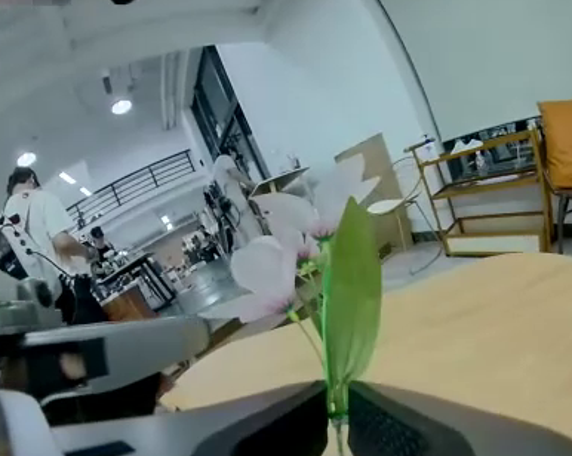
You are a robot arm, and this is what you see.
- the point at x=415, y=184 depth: 158.0 centimetres.
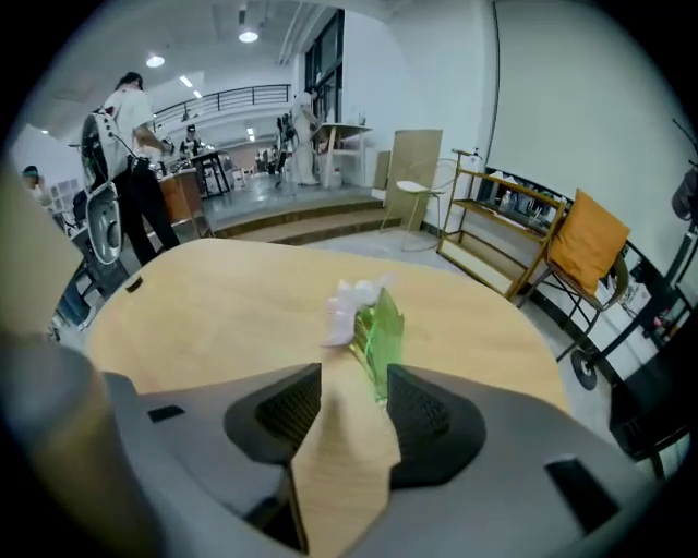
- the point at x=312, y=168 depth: 212.1 centimetres.
